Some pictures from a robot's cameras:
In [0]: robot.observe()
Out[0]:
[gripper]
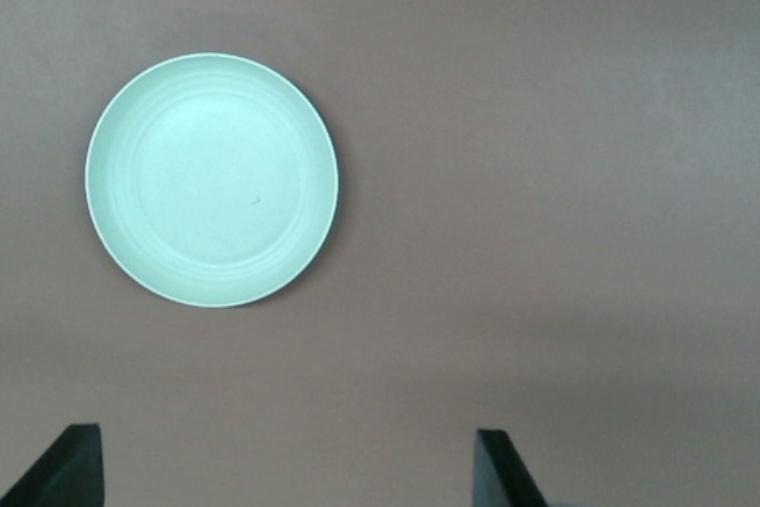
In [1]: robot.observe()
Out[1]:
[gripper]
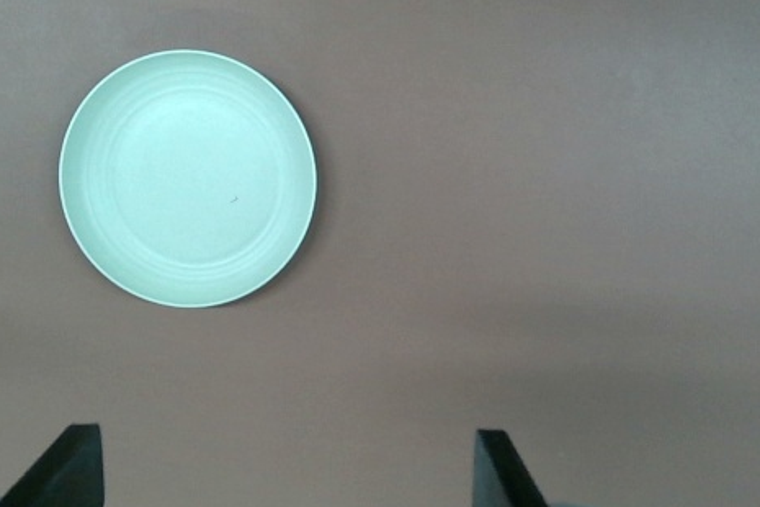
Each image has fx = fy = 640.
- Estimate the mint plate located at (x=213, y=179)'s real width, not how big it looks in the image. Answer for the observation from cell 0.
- Somewhere near 22.8 centimeters.
